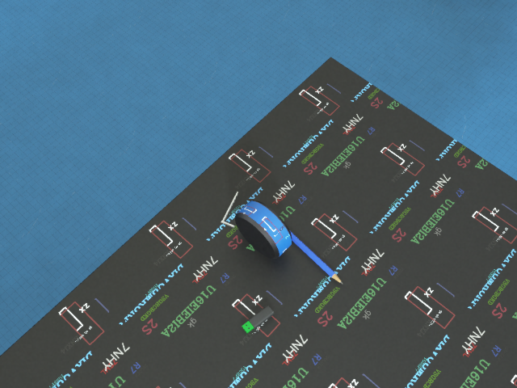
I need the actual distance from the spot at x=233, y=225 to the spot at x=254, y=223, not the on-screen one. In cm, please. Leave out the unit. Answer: 9.3
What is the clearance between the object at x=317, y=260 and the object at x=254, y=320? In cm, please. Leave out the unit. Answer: 9.4
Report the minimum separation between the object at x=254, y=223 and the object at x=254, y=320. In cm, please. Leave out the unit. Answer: 6.5
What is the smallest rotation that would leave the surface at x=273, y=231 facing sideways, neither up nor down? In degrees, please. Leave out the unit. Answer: 56
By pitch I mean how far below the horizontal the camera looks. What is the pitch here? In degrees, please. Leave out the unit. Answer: 61
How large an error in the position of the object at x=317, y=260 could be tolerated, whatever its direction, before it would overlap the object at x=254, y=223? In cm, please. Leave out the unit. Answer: 1.3
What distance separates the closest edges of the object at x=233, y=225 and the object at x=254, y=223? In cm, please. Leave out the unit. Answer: 2.0
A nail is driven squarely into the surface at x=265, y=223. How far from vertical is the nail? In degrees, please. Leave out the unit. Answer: 12
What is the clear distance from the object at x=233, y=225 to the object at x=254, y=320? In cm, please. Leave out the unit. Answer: 13.1
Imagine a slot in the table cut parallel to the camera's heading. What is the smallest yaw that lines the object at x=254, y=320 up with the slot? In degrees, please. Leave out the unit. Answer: 53
